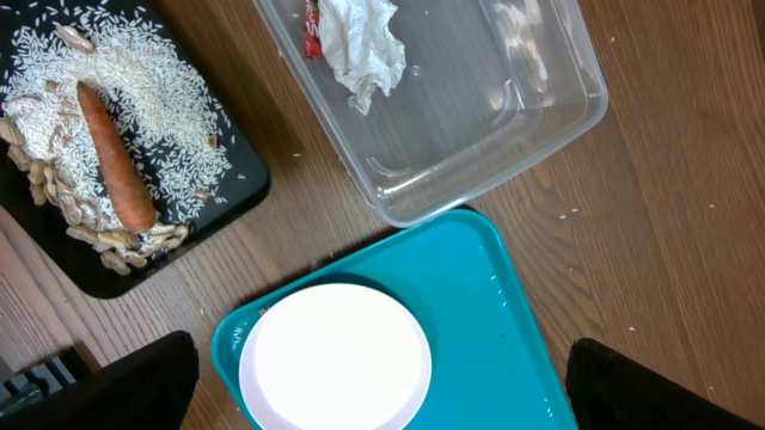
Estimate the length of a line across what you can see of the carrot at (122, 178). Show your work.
Real size ≈ 12.6 cm
Opposite edges: (88, 86), (143, 232)
Apparent size = √((143 - 88)² + (232 - 86)²) = 156 px
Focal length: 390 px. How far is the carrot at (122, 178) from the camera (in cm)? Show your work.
Distance = focal length · real size / apparent size = 390 · 12.6 / 156 = 31.5 cm
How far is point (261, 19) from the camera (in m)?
0.33
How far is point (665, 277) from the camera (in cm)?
43.1
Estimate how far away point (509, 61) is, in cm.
36.3
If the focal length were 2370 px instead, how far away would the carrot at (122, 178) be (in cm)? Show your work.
Distance = focal length · real size / apparent size = 2370 · 12.6 / 156 = 191.4 cm
